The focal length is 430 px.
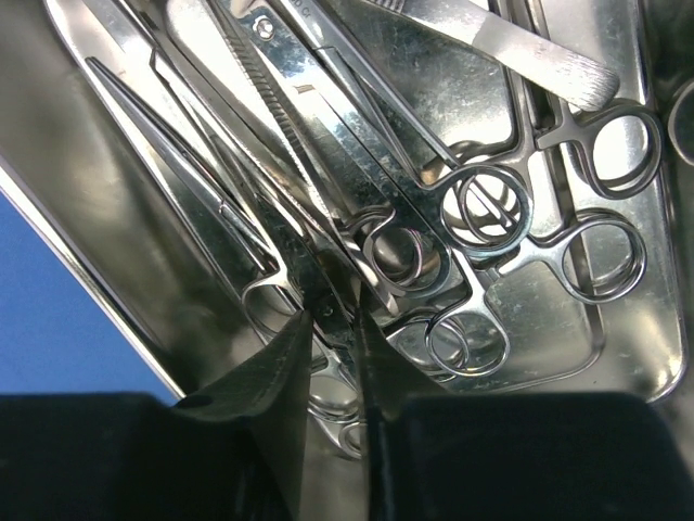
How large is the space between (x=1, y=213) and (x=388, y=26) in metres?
0.151

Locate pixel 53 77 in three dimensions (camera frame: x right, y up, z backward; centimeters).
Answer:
(-8.1, 5.0, -11.5)

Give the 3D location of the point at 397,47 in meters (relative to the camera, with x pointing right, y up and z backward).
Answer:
(0.013, 0.057, -0.112)

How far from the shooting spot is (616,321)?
0.146 metres

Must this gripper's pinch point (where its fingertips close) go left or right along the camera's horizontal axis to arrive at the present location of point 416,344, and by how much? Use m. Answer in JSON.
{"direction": "right", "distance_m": 0.031}

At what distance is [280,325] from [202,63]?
0.089 metres

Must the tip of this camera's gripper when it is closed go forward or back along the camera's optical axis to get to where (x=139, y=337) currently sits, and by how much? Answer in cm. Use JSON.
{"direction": "back", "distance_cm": 2.9}

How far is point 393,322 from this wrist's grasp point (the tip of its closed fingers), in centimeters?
2.2

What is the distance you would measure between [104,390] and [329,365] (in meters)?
0.113

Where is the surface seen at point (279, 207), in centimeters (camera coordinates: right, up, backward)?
(-2.2, 1.7, -13.2)

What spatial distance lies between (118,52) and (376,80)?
7.2 cm

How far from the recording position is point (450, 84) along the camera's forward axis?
0.116m

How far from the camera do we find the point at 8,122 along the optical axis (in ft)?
0.328

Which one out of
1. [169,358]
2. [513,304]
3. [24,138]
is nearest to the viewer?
[24,138]

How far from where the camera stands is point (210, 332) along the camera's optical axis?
0.149 metres

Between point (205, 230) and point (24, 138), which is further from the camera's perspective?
point (205, 230)

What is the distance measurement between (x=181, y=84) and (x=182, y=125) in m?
0.012

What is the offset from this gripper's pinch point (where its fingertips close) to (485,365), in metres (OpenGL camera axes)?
(0.057, -0.019, -0.012)

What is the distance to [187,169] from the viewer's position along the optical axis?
130 millimetres

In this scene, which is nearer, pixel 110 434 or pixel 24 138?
pixel 110 434

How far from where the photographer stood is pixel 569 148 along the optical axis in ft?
0.391

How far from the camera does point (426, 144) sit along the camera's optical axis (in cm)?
12.2

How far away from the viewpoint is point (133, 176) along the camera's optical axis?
5.20 inches

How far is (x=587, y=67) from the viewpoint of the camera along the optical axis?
106mm

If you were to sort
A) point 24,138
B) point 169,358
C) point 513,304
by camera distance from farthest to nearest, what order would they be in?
1. point 513,304
2. point 169,358
3. point 24,138

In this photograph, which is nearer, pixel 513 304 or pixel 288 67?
pixel 288 67

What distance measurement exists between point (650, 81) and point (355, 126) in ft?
0.256
